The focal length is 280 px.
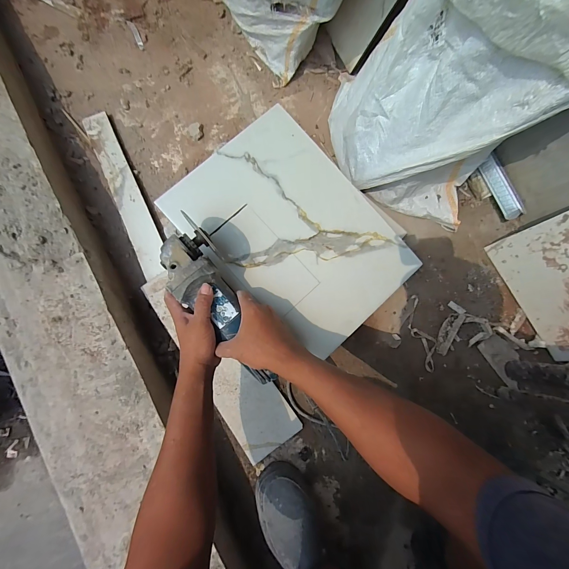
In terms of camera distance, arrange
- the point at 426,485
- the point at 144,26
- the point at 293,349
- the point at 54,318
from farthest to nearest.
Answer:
1. the point at 144,26
2. the point at 54,318
3. the point at 293,349
4. the point at 426,485

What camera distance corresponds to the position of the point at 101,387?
0.44 metres

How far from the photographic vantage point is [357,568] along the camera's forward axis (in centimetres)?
52.8

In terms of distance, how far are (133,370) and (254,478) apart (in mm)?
308

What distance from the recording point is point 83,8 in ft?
2.04

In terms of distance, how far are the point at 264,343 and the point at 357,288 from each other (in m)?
0.21

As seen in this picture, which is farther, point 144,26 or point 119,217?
point 144,26

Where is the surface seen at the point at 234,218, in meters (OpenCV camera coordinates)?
(-0.089, -0.116, 0.489)

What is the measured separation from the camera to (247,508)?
0.51 m

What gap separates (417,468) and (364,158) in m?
0.50

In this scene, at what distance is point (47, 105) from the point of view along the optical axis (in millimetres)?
578

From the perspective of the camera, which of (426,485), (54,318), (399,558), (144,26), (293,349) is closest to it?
(426,485)

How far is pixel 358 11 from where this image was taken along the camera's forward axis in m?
0.56

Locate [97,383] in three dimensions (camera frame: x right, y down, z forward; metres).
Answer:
(-0.299, 0.158, 0.444)

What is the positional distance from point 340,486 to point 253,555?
190mm

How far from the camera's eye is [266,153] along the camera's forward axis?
1.655ft

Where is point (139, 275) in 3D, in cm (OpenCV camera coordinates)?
(-28.8, -1.8, 54.9)

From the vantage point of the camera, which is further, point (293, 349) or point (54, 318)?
point (54, 318)

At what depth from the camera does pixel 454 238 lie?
599 millimetres

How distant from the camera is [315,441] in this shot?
1.780ft

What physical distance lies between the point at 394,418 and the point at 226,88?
2.318ft

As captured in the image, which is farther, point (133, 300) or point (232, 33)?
point (232, 33)

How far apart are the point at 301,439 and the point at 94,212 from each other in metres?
0.61
